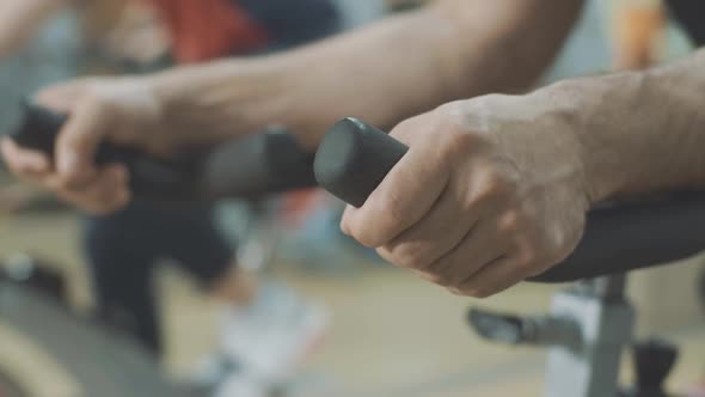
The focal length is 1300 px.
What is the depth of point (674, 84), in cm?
62.3
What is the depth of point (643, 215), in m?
0.60
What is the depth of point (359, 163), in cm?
53.7
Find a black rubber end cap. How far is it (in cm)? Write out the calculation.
Location: (355, 159)
Opposite edges: (320, 185), (387, 135)
Span in the image = √((387 - 320)² + (185 - 135)²) = 84 px
Physical span ≈ 3.5 cm
Distance = focal length · physical span / span in the image = 1300 · 3.5 / 84 = 54.2 cm
